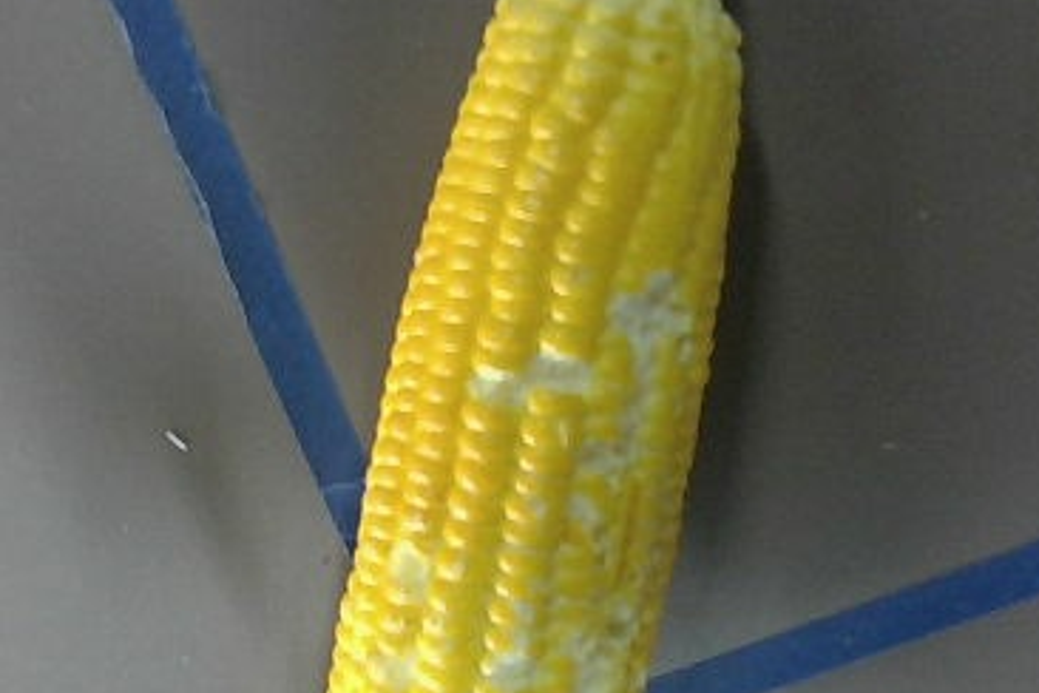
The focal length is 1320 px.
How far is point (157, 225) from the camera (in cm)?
22.5
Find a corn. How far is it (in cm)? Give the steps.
Location: (532, 475)
Opposite edges: (389, 366), (695, 426)
Span in pixels = √((695 − 389)² + (426 − 366)²) = 312 px
Real span ≈ 4.7 cm
Distance = focal length × real span ÷ span in pixels = 1320 × 4.7 ÷ 312 = 19.9 cm
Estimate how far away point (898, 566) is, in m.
0.24
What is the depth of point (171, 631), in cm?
24.2
